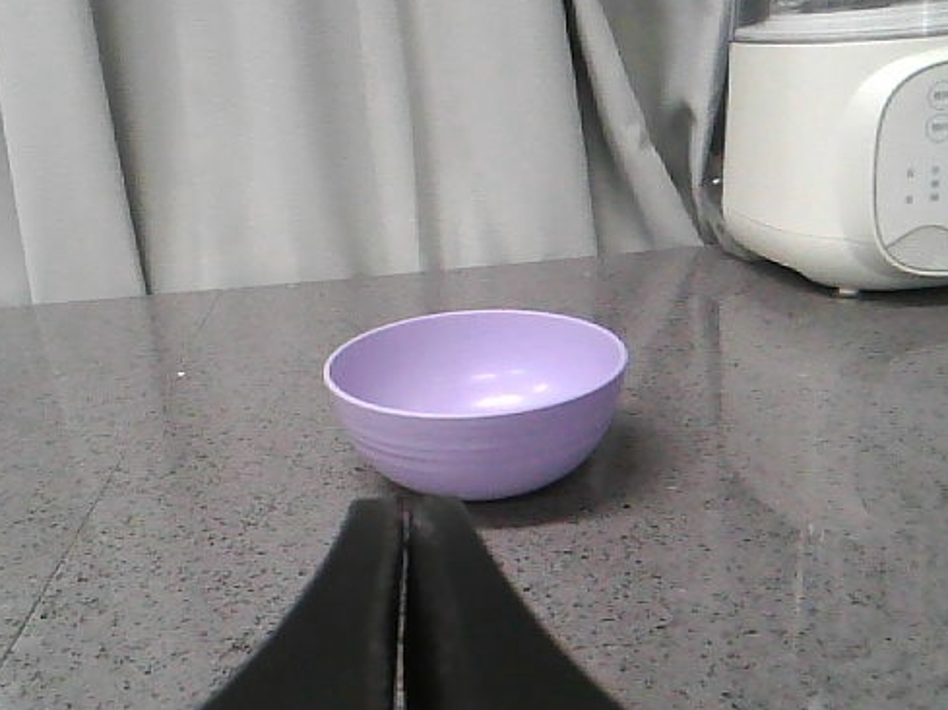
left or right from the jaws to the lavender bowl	Right
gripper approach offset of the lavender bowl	22.8 cm
